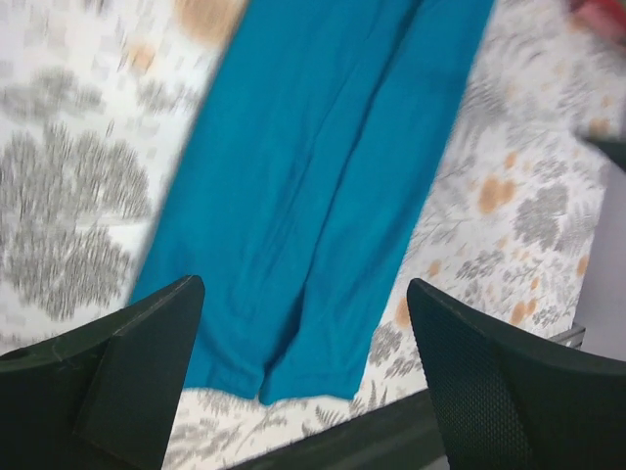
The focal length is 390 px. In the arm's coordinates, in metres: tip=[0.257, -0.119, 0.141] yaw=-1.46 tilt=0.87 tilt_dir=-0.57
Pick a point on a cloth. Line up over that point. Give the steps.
Cloth: at (335, 88)
Spot straight below the gripper: (185, 227)
Gap right in the picture ≈ 0.120 m
Gap up in the picture ≈ 0.094 m
Picture right, in the arm's axes = (cos(yaw), sin(yaw)) = (cos(-1.46), sin(-1.46)) = (0.111, -0.994)
Picture up, in the arm's axes = (-sin(yaw), cos(yaw)) = (0.994, 0.111)
Move = gap right × picture right + gap up × picture up = 0.120 × (0.111, -0.994) + 0.094 × (0.994, 0.111) = (0.107, -0.109) m
New position = tip + move = (0.257, -0.119) + (0.107, -0.109) = (0.364, -0.228) m
Length of the move = √(0.107² + (-0.109)²) = 0.153 m
Lined up before moving (within 0.02 m)? 0.153 ≥ 0.02, so no
